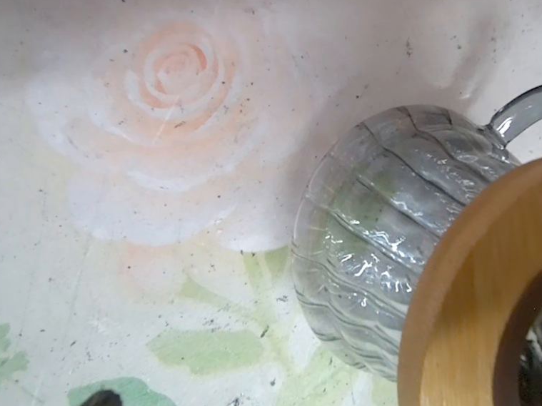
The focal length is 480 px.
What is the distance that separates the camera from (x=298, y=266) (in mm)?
202

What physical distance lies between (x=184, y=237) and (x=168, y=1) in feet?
0.28

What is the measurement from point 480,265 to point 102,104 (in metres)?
0.14

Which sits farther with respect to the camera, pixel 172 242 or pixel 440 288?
pixel 172 242

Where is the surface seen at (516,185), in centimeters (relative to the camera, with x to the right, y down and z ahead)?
(5.9, -0.4, 10.7)

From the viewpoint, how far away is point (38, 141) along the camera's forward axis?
186 millimetres

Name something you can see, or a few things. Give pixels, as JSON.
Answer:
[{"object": "ribbed glass carafe", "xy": [376, 237]}]

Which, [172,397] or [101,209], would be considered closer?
[101,209]

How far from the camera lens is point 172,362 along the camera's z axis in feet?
0.70

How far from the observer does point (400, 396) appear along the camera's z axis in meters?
0.12

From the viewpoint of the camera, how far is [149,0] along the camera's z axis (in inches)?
7.15

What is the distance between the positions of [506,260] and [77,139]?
15.1 cm

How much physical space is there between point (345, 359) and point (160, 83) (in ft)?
0.44

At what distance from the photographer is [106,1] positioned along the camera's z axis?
0.588 ft

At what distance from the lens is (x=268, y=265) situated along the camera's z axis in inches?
8.41

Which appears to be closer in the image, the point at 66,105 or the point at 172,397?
the point at 66,105

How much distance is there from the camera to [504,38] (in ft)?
0.70

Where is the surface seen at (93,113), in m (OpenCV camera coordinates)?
(-0.062, -0.031, 0.187)
